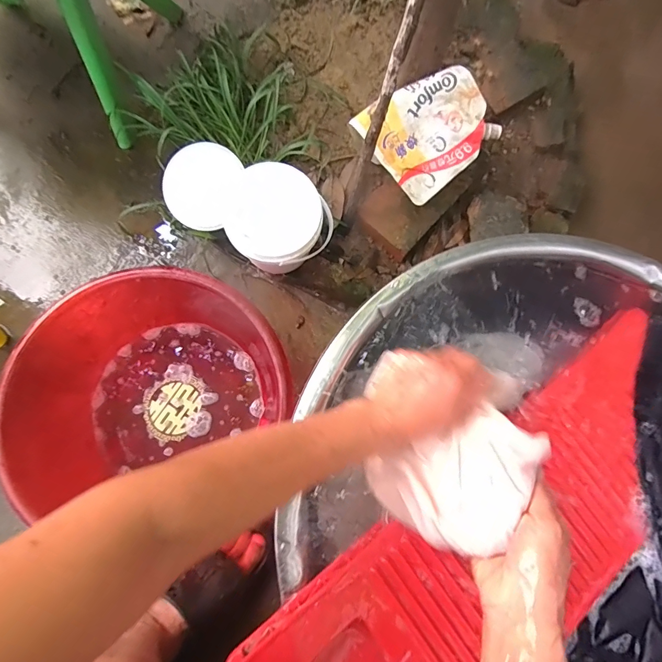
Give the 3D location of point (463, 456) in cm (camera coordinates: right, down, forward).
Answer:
(12.2, 11.6, 36.5)

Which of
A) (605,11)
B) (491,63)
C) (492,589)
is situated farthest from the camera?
(605,11)

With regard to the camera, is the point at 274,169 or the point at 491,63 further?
the point at 491,63

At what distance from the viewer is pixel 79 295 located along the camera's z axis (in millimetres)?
505

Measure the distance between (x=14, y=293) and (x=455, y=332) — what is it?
0.70 m

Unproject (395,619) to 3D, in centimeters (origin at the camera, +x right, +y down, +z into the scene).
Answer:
(6.4, 28.5, 38.9)

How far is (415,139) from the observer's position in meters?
0.60

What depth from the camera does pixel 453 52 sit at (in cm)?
69.8

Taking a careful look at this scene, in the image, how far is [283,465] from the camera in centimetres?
30.0

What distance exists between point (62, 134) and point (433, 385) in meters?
0.79

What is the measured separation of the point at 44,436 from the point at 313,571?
0.45 metres

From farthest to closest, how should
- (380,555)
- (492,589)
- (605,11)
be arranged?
(605,11) → (380,555) → (492,589)

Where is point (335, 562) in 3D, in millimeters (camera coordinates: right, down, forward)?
(5, 242, 412)

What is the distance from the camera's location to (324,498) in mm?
429

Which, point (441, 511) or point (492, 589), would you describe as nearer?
point (492, 589)

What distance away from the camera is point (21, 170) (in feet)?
2.37

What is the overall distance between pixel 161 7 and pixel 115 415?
28.32 inches

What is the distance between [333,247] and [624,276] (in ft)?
1.32

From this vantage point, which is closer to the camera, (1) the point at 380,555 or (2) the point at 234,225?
(1) the point at 380,555

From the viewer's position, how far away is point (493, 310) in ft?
1.58

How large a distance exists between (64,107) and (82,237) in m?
0.28

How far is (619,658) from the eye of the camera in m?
0.43

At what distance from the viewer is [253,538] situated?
1.805 feet
